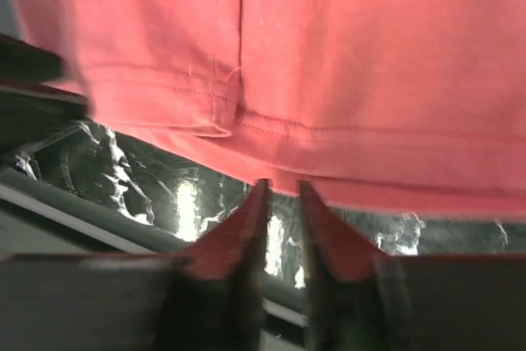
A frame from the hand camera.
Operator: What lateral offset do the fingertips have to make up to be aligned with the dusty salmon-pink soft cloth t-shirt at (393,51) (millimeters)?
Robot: It comes to 37 millimeters right.
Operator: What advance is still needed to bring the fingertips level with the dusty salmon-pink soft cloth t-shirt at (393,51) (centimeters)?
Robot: 2.5 centimeters forward.
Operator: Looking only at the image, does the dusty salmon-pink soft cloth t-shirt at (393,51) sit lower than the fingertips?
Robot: No.
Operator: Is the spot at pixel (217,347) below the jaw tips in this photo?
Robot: Yes.
